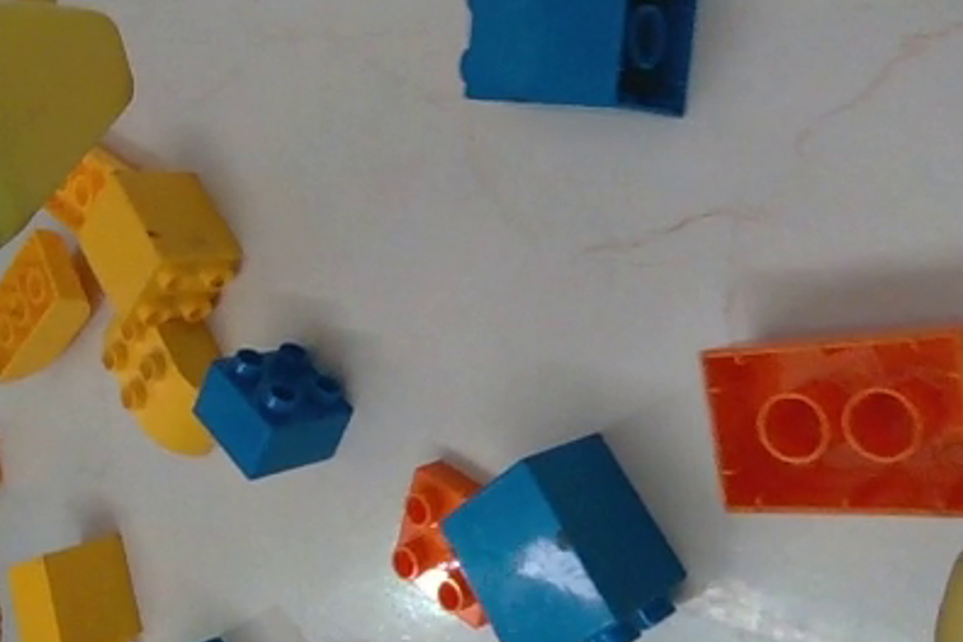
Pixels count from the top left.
Pushing the yellow brick at [79, 616] to the orange brick at [883, 421] moves it, in depth from the camera, closer
In the camera's frame, moving the yellow brick at [79, 616] to where the bigger blue lego at [565, 555] is takes 6.3 inches right, 2.7 inches up and 5.7 inches back.
With the yellow brick at [79, 616] as the reference, the orange brick at [883, 421] lies to the right in the picture.
In this shot, the vertical image direction of the yellow brick at [79, 616] with respect to the orange brick at [883, 421] is down.
